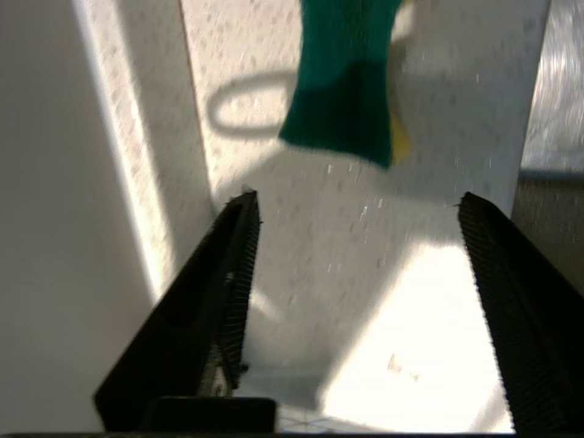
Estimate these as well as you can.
> Looking at this photo, would you say the spot at [421, 283] is nearer to the camera than the spot at [413, 104]?
no
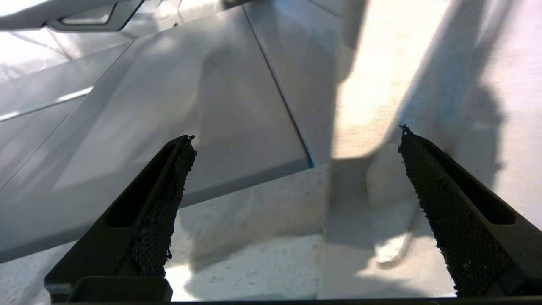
> Looking at this photo, would you say the spot at [133, 256] is nearer to the camera than the spot at [178, 18]?
yes
